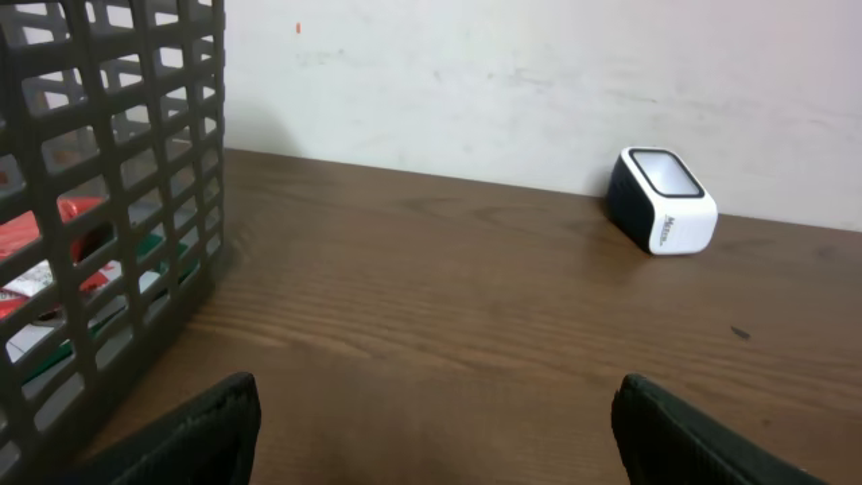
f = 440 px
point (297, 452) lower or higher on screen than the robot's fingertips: lower
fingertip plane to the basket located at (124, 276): 125 millimetres
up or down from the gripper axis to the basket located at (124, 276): down
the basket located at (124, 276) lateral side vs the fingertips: left
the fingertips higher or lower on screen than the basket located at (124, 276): lower
